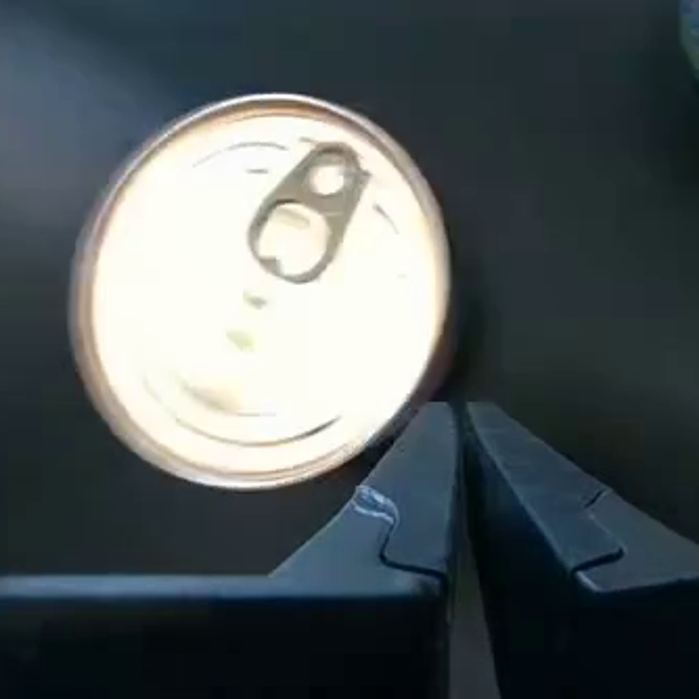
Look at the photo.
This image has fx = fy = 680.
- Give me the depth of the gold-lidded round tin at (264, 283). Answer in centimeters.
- Around 13.9 cm.
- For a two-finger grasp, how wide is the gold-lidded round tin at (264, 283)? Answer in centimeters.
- Around 8.1 cm.
